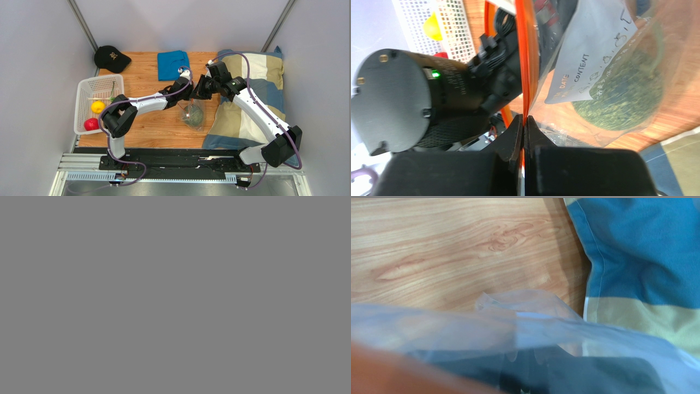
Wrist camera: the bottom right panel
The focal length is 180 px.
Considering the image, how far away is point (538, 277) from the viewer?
0.27 m

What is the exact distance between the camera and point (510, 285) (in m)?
0.25

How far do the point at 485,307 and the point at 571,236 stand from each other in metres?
0.20

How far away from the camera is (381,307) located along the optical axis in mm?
180

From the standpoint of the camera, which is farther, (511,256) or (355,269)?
(511,256)

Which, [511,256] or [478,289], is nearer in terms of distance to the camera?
[478,289]

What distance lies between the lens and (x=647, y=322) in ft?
0.71

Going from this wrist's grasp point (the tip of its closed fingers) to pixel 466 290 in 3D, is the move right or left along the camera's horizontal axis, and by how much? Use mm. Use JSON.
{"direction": "left", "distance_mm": 76}

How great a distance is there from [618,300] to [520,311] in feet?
0.45

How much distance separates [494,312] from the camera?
0.23 m

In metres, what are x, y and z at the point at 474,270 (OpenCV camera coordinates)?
(-0.069, -0.035, 0.227)

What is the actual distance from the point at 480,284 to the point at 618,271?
0.19 meters

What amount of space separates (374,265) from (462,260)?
3.42 inches

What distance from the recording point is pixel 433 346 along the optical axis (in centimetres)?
19.0

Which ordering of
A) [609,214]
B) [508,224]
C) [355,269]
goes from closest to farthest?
[355,269] → [609,214] → [508,224]

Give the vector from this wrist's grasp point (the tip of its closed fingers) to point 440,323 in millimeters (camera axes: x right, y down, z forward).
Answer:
(-100, 11, 53)

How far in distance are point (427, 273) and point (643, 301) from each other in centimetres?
26.5

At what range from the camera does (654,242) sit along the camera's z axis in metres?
0.20

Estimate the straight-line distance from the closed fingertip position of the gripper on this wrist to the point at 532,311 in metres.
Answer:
0.11

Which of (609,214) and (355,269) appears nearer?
(355,269)

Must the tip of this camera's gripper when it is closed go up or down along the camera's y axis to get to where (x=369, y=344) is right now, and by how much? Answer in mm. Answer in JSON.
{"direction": "down", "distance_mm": 26}

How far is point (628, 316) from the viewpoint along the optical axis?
23.1cm

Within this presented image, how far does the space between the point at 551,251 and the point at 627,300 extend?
134 millimetres

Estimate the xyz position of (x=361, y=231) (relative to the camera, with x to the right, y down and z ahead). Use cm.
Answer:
(-16.7, -6.6, 17.6)

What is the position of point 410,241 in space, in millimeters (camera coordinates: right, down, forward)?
(-130, -63, 195)

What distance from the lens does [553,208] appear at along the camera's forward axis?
0.969 ft

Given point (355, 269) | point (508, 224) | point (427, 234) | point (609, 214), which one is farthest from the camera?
point (508, 224)
